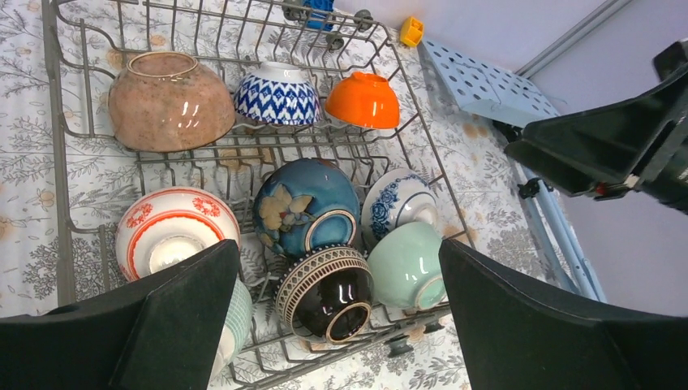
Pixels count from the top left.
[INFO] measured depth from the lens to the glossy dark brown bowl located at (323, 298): 0.330m
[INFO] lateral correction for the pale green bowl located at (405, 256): Right by 0.069m
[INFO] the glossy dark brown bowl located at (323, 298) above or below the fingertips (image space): Below
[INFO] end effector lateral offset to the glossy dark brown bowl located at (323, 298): Left by 0.019m
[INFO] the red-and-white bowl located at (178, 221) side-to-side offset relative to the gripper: Left by 0.144m
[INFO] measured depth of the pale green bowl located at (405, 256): 0.394m
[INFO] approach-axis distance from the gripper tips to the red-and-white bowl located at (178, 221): 0.097m
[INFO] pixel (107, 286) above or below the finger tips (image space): Below
